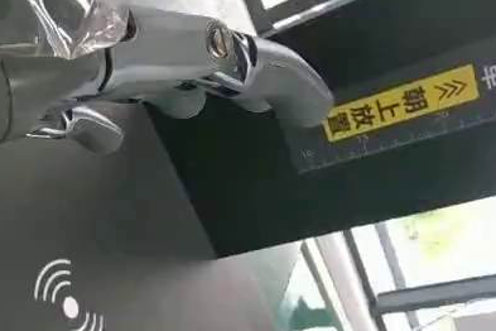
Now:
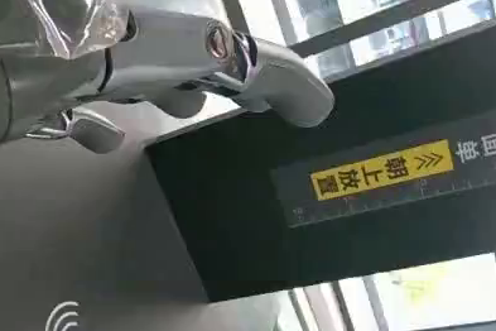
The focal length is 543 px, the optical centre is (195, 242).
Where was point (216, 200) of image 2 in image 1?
[218, 147]
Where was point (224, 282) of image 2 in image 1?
[230, 235]
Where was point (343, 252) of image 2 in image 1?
[355, 197]
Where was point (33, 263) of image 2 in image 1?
[18, 219]
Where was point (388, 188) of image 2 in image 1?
[405, 124]
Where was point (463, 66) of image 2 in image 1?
out of view
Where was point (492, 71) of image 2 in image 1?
out of view
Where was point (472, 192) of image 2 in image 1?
out of view
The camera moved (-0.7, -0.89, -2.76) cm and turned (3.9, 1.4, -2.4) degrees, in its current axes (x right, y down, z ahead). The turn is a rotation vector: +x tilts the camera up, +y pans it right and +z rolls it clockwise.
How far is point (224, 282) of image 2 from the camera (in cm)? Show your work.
Match in image 1: (230, 235)
Lens distortion: small
Corrected for the turn = (230, 235) rotated by (-3.9, -1.4, 2.4) degrees = (216, 273)
Disparity in y = 273 - 282 = -9 px, too small to triangulate
Estimated depth ≈ 46.8 cm
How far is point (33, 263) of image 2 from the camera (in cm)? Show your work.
Match in image 1: (18, 219)
Lens distortion: small
Corrected for the turn = (18, 219) rotated by (-3.9, -1.4, 2.4) degrees = (4, 248)
Disparity in x = 4 - 33 = -29 px
Pixels from centre = 4 - 195 = -191 px
Depth = (focal length * move right - pixels from centre * move ahead) / disparity = (543 * (-0.7) - (-191) * (-2.76)) / (-29) = (-380.1 - 527.16) / (-29) = -907.26 / (-29) = 31.3 cm
